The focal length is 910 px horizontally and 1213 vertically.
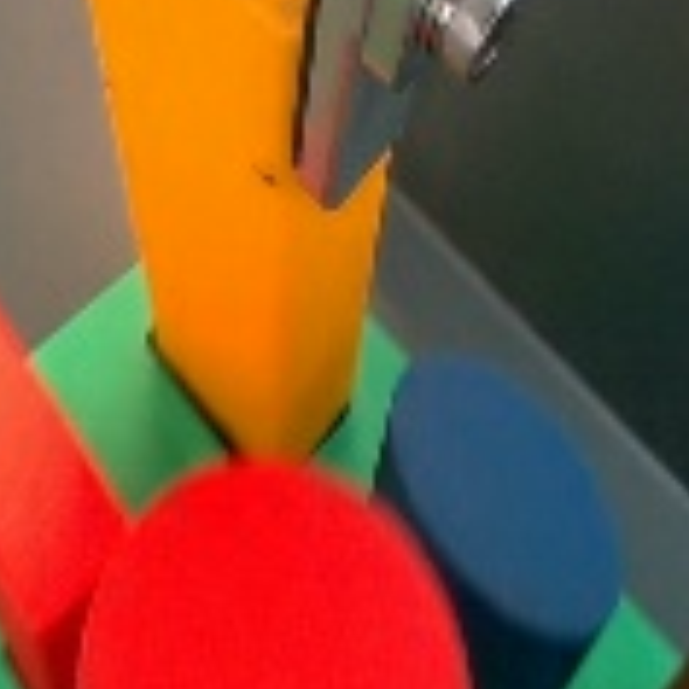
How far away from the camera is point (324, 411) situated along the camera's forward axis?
239 mm

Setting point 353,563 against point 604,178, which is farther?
point 604,178

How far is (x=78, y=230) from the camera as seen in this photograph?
337mm

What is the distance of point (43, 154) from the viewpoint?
0.351 metres

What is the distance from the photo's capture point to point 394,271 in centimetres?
34.9

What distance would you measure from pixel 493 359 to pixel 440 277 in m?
0.031

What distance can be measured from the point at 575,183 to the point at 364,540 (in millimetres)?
212

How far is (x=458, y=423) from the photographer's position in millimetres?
204

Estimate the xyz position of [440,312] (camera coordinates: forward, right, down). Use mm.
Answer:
(345, 34, -10)

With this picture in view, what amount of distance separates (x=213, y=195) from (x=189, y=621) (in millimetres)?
61

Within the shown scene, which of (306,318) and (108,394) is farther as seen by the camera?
(108,394)

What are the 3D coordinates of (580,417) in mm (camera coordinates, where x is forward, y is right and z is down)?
(333, 78, 17)

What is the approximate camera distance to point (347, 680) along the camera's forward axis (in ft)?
0.403

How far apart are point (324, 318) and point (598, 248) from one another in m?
0.156

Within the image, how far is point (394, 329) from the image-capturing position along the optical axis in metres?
0.338

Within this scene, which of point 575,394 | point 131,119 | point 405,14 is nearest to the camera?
point 405,14

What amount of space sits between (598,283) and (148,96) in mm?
210

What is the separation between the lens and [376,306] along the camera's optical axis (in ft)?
1.121

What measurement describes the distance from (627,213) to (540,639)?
0.506 ft

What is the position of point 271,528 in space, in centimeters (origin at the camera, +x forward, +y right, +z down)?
(13.0, -1.0, 1.9)

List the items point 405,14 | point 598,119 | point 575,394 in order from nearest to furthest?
point 405,14 → point 598,119 → point 575,394

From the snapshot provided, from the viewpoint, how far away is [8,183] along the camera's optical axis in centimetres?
34.2

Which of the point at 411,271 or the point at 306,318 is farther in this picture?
the point at 411,271
